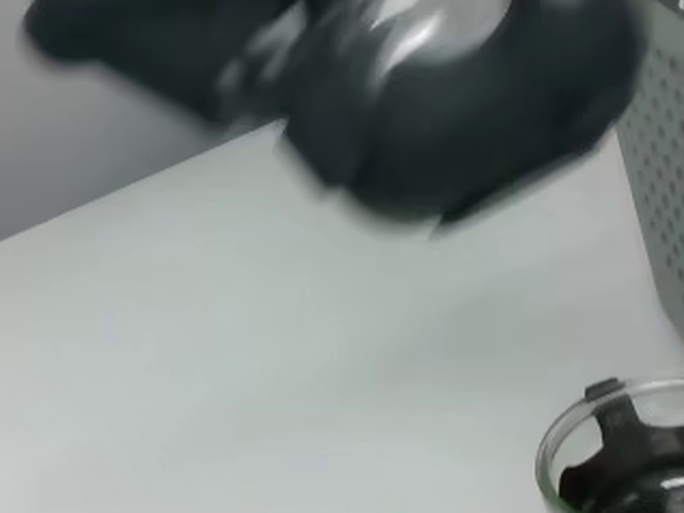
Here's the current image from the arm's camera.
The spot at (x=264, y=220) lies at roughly 684 mm from the camera.
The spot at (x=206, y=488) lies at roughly 511 mm from the camera.
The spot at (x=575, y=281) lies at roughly 548 mm from the camera.
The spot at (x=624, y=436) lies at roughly 423 mm from the camera.
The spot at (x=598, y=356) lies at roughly 503 mm from the camera.
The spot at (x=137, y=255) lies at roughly 699 mm from the camera.
